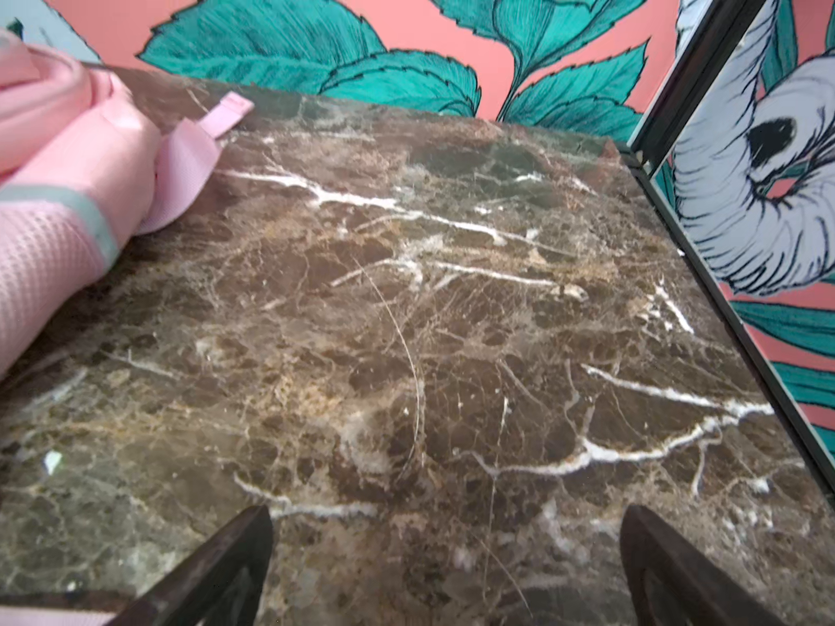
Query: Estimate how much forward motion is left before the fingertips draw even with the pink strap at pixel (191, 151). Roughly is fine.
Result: 181 mm.
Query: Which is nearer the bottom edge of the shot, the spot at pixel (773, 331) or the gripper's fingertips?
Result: The gripper's fingertips.
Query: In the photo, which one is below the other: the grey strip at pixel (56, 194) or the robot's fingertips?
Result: The robot's fingertips.
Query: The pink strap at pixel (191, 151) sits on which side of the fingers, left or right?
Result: Left.
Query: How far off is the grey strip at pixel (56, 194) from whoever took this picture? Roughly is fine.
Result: 145 mm.
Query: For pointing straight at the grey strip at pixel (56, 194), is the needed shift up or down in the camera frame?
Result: Up.
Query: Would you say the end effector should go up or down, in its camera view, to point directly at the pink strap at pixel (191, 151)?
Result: Up.
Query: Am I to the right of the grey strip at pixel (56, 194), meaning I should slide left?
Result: Yes.
